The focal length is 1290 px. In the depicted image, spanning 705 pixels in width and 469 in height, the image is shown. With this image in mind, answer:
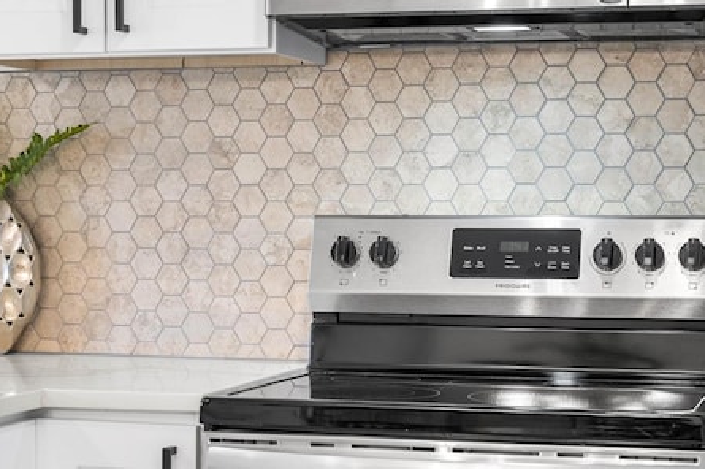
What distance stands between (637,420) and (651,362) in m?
0.51

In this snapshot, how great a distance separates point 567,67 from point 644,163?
22 cm

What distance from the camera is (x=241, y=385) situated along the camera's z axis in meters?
1.98

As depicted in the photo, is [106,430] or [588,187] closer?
[106,430]

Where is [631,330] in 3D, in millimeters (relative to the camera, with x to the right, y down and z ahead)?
(474, 163, 2197)

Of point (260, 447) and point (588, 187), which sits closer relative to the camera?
point (260, 447)

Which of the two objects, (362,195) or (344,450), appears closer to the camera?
(344,450)

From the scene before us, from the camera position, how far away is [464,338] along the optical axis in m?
2.25

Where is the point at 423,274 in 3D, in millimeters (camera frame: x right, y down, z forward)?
(125, 71, 2260)

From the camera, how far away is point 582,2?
6.60 ft

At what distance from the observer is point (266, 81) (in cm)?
245

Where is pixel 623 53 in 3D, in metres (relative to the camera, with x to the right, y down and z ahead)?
(0.48, -0.32, 2.31)

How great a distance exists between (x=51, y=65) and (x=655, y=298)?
4.00 ft

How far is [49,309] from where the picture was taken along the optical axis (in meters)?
2.56

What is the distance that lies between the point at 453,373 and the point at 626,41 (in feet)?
2.17

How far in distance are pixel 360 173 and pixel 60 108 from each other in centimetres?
62

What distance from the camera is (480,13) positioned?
82.7 inches

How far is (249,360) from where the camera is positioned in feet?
8.05

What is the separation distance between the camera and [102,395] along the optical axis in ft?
6.22

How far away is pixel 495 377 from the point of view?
7.27 feet

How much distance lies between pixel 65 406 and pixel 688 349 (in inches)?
40.4
